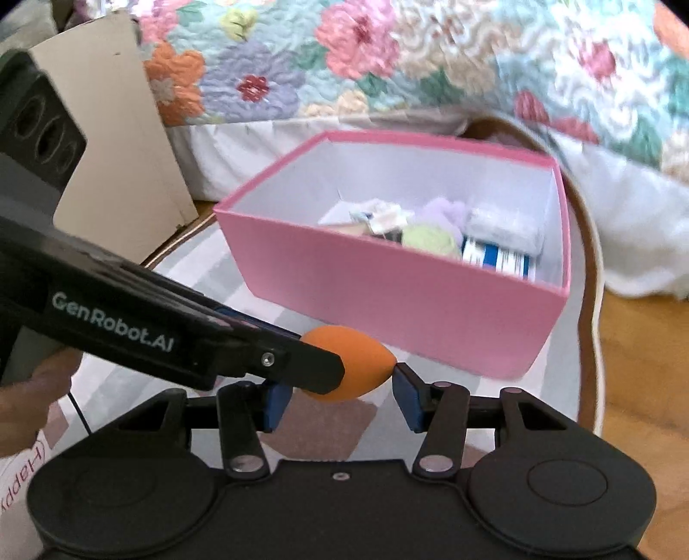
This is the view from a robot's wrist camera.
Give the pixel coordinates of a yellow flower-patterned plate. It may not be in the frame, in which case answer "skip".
skip
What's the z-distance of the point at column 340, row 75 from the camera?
372 mm.
